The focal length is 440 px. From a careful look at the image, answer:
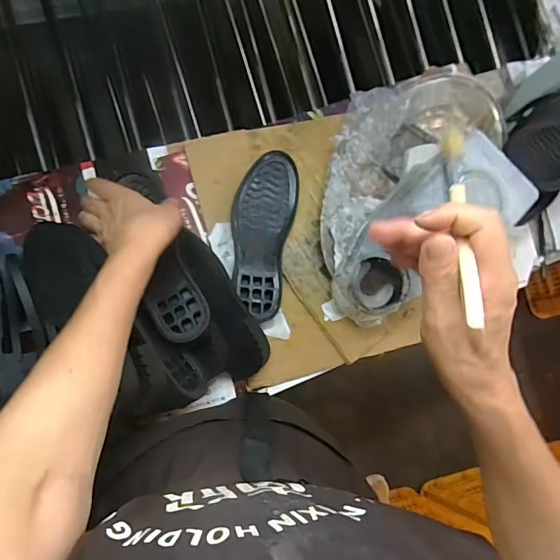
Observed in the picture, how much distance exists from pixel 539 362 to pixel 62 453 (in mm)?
1629

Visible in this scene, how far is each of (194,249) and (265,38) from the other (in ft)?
2.142

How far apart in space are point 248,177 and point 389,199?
176 mm

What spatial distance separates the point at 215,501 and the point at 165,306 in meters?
0.258

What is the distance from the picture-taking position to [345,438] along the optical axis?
1.360m

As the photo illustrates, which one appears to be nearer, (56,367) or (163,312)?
(56,367)

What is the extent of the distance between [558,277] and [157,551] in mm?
1557

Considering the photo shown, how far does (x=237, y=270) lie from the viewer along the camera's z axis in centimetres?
53.2

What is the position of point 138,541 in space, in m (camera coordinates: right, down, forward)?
(-0.071, 0.131, 0.199)

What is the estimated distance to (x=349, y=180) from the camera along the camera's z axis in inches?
23.85

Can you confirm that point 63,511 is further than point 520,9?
No

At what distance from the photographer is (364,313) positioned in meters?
0.528

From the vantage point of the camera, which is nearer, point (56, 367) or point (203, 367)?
point (56, 367)

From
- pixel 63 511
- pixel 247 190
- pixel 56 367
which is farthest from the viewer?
pixel 247 190

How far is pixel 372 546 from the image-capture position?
0.652 ft

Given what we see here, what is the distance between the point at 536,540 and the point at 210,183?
48.4 centimetres

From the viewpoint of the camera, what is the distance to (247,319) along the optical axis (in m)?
0.505

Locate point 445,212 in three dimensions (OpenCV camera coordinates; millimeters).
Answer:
(96, -37, 284)

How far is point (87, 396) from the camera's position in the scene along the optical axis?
0.282 m

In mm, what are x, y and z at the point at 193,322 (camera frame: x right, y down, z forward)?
(-93, 47, 463)

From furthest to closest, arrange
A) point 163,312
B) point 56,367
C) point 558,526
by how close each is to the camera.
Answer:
point 163,312 → point 558,526 → point 56,367

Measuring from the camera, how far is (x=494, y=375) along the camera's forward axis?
299 mm

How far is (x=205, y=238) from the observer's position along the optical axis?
549 mm
